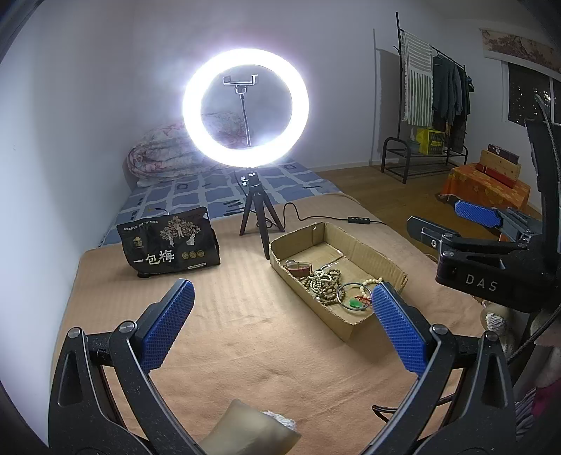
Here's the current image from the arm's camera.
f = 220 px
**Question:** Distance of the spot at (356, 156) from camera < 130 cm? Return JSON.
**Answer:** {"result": false}

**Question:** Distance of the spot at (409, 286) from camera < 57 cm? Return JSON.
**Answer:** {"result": true}

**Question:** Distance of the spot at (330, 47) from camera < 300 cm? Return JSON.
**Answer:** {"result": true}

